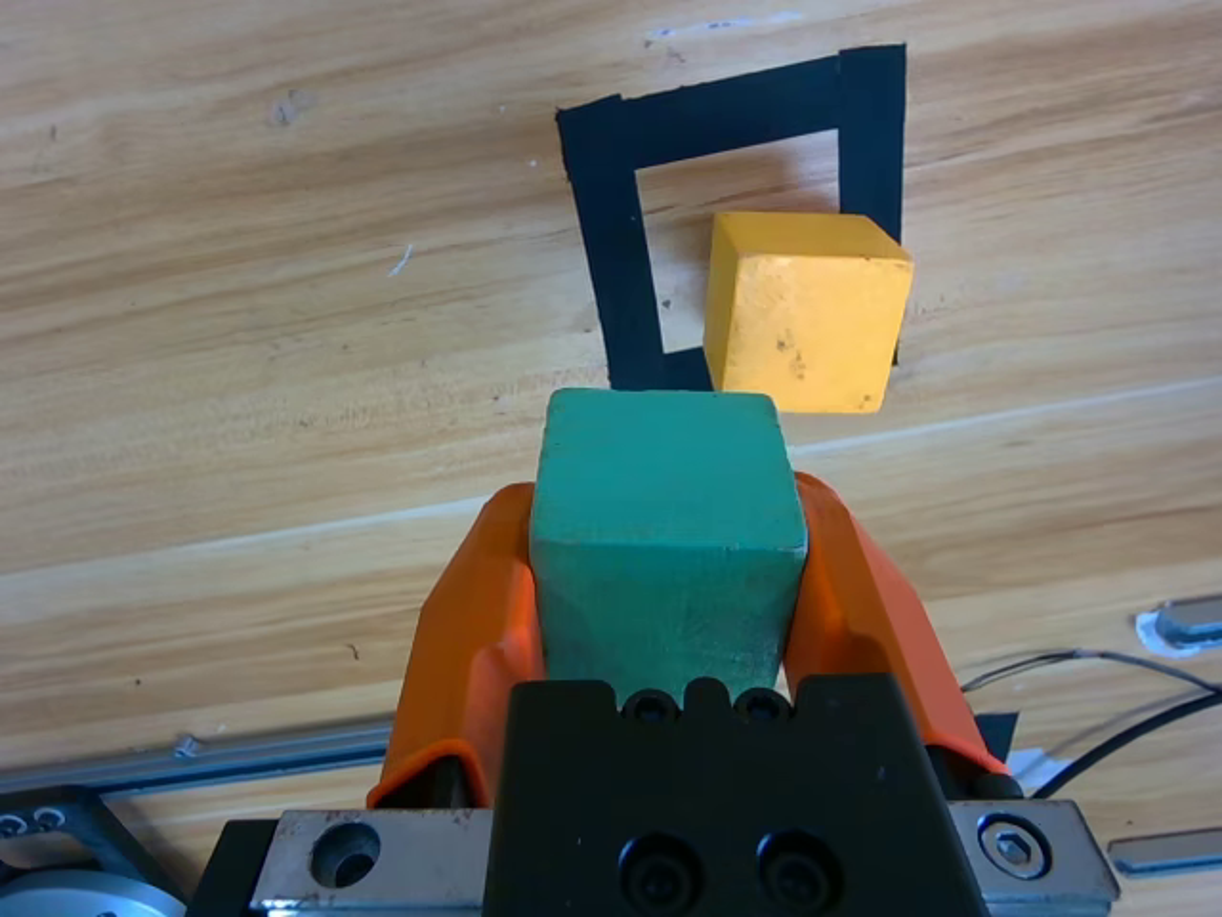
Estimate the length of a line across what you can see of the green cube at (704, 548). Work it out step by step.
Actual size ≈ 4.0 cm
Edge pixels: (529, 543), (806, 551)
Size in the image = sqrt((806 - 529)^2 + (551 - 543)^2) = 277 px
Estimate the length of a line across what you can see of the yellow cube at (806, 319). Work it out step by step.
Actual size ≈ 5.1 cm
Edge pixels: (801, 411), (813, 214)
Size in the image = sqrt((813 - 801)^2 + (411 - 214)^2) = 197 px
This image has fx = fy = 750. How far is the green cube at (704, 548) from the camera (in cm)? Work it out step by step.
Depth = focal length * actual size / size in the image = 750 * 4.0 / 277 = 10.8 cm
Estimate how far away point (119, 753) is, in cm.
37.0
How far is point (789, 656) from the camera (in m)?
0.122
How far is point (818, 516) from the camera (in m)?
0.120
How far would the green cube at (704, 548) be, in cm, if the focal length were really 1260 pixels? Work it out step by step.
Depth = focal length * actual size / size in the image = 1260 * 4.0 / 277 = 18.2 cm
